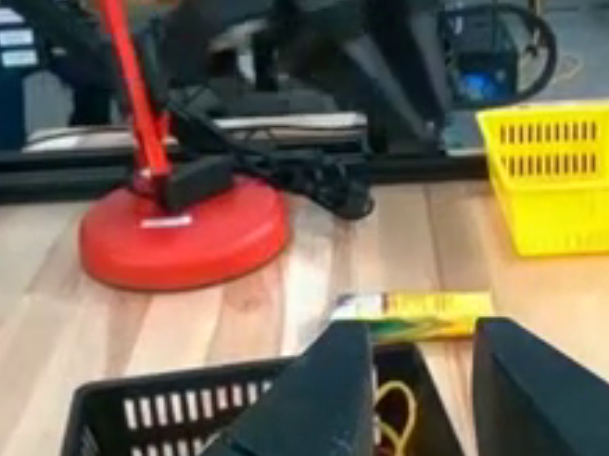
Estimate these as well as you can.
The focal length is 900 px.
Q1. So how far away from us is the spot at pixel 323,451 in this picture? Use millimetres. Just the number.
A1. 73

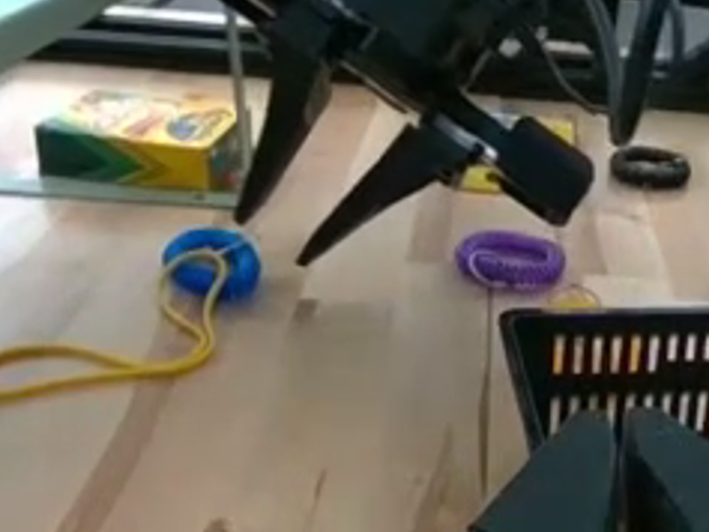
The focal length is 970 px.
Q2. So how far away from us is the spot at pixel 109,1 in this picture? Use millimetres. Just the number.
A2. 331

